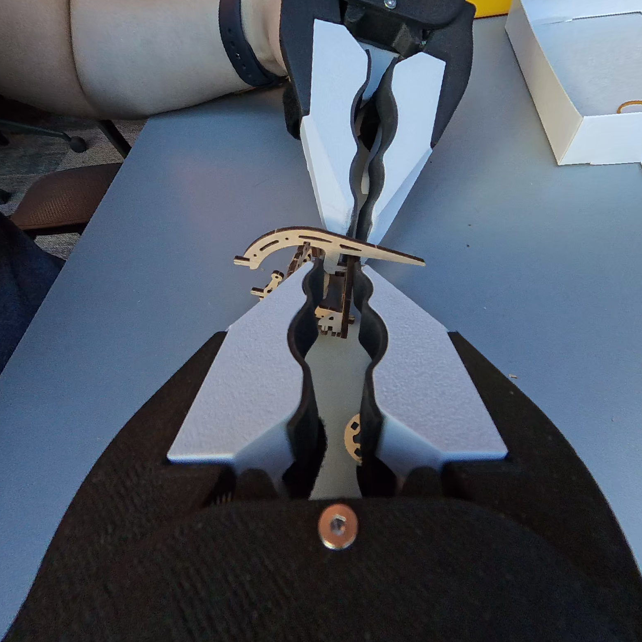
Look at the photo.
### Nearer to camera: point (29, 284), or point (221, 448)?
Point (221, 448).

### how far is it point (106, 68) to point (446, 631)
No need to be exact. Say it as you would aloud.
Thirty-eight centimetres.

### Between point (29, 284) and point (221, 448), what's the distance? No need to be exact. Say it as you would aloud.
Twenty-seven centimetres.

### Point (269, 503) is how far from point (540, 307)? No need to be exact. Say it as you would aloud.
Seventeen centimetres.

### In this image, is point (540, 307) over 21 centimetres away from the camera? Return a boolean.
False

